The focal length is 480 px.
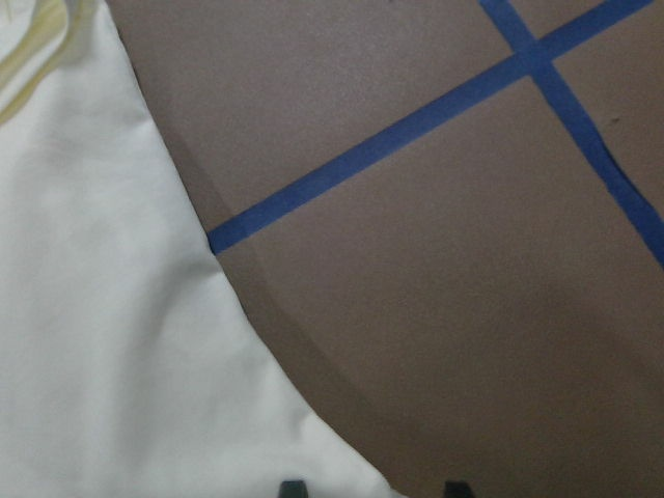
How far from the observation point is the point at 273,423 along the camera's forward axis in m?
0.174

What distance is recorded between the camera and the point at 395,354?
17.8cm

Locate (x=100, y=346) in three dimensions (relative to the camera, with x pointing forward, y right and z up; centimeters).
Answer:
(18.3, -8.9, -3.8)

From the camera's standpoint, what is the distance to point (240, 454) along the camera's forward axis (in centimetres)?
17.3

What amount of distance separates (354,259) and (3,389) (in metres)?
0.146

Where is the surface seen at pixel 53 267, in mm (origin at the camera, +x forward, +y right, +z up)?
(191, -112, -8)

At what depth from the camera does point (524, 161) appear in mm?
181

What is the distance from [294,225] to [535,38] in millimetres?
119

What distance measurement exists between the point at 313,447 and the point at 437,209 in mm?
98

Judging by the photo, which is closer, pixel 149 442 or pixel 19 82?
pixel 149 442

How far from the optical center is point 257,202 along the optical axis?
0.193 metres

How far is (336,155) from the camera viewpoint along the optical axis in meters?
0.191

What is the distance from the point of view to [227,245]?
0.192 metres

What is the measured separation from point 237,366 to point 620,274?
0.471ft

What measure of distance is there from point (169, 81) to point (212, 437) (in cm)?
14.6

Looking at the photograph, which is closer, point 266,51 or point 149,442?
point 149,442

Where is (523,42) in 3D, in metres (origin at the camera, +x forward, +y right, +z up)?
(0.188, 0.074, 0.081)

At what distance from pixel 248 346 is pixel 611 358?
131 mm

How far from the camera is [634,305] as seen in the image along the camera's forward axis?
0.170 metres

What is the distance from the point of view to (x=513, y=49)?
18.8 cm

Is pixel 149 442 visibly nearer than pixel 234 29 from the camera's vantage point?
Yes
